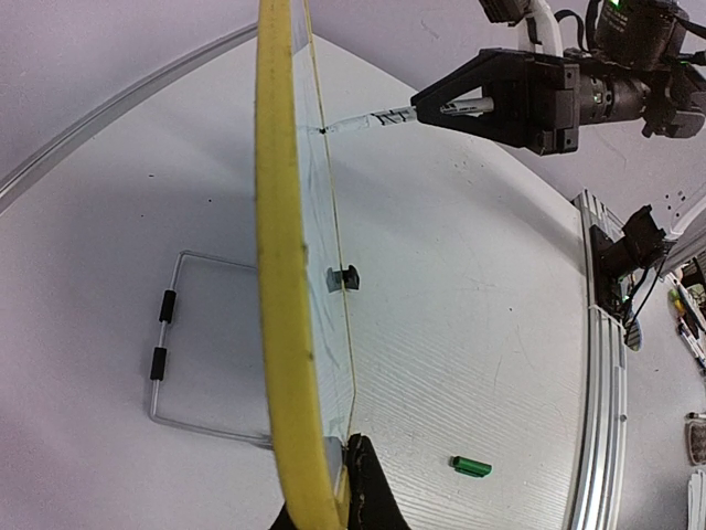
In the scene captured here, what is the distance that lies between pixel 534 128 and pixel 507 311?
272 mm

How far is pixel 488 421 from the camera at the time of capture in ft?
1.13

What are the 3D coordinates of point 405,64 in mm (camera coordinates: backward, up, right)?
(-640, 366, 117)

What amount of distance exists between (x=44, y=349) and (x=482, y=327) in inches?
17.31

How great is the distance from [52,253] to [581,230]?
81.0 centimetres

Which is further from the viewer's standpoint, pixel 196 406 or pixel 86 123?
pixel 86 123

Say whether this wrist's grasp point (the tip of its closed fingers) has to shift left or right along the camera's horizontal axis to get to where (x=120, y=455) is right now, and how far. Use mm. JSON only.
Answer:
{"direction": "left", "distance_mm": 167}

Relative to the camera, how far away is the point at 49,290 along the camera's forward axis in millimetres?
257

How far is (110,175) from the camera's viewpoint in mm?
335

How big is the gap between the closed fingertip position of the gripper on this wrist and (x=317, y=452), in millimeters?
62

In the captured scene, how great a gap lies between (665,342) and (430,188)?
1.972ft

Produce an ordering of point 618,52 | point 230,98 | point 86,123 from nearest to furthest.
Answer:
1. point 618,52
2. point 86,123
3. point 230,98

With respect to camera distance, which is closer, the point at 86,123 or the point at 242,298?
the point at 242,298

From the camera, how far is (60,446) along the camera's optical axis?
0.665ft

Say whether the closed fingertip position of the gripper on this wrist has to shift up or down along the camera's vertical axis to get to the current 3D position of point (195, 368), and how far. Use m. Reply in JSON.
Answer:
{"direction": "down", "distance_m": 0.037}

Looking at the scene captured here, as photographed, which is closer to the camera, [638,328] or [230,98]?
[230,98]

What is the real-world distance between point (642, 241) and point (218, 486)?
0.65 meters

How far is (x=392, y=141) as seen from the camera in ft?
1.72

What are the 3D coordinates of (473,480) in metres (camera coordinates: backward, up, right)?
(-0.305, -0.215, 0.126)

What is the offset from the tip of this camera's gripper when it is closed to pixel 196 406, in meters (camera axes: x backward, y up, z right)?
(-0.169, -0.064, -0.115)

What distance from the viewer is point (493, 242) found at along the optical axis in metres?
0.49

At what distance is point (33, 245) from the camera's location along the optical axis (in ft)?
0.88

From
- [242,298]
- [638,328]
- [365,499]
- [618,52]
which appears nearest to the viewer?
[365,499]

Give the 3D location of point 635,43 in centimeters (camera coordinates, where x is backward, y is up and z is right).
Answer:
(-18.0, 15.3, 20.8)

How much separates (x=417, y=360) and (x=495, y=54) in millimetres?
277

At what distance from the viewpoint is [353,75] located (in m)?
0.59

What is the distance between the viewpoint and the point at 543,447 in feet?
1.15
